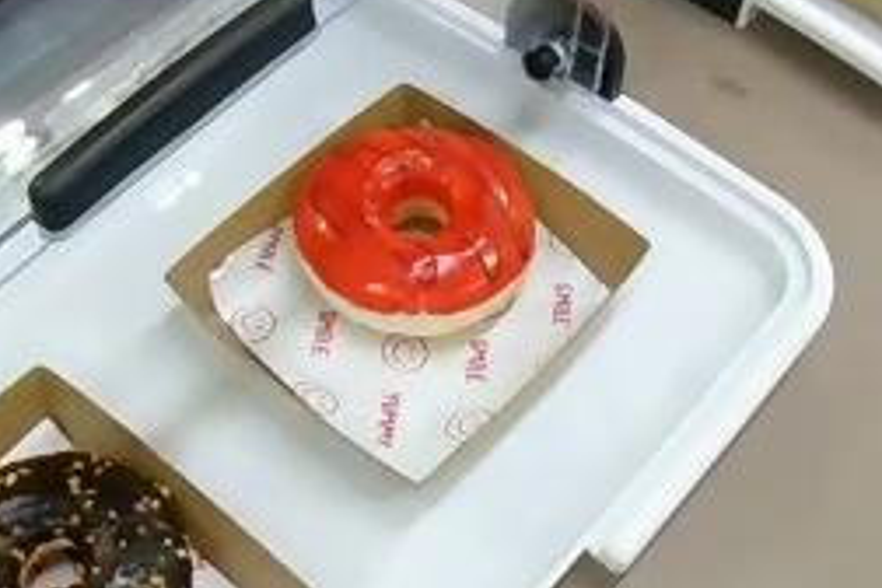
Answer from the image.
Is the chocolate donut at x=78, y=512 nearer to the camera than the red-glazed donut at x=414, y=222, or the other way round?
The chocolate donut

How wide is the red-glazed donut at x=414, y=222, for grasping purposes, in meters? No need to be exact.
0.09m

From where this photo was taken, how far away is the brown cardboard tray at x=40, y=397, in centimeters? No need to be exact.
46cm

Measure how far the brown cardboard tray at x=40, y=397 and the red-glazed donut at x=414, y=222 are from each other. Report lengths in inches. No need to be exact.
7in

